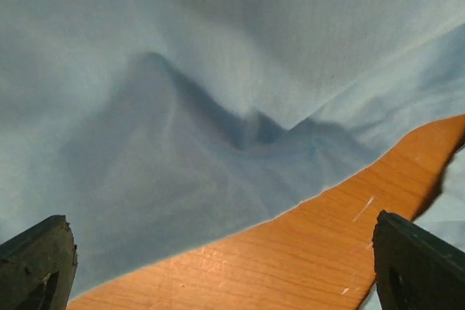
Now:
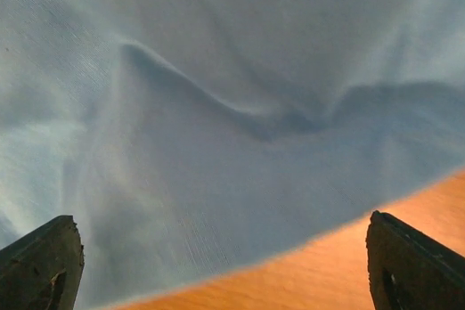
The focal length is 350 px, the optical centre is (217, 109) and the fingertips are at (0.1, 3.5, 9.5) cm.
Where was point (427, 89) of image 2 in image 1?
[331, 127]
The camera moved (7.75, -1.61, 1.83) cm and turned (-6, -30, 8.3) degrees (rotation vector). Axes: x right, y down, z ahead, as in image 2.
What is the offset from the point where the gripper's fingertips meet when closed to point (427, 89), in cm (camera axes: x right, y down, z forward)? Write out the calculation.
Match in image 1: (331, 127)
Lens distortion: small
Without the rotation = (331, 127) rotated by (6, 30, -8.3) degrees = (606, 48)
Parallax in x = 606 - 427 = 179 px
Pixels from centre = 606 - 217 = 389 px
Depth = (focal length * move right - pixels from centre * move ahead) / parallax = (350 * 7.75 - 389 * 1.83) / 179 = (2712.5 - 711.87) / 179 = 2000.63 / 179 = 11.2 cm
Right of the camera = (x - centre x) * depth / focal length = (427 - 217) * 11.2 / 350 = 6.7 cm
Down from the camera = (y - centre y) * depth / focal length = (89 - 109) * 11.2 / 350 = -0.6 cm
From the fingertips = (right, down, depth) - fingertips = (6.7, -0.6, 11.2) - (0.1, 3.5, 9.5) = (6.6, -4.1, 1.7) cm
Would closing now pinch that exact spot? no
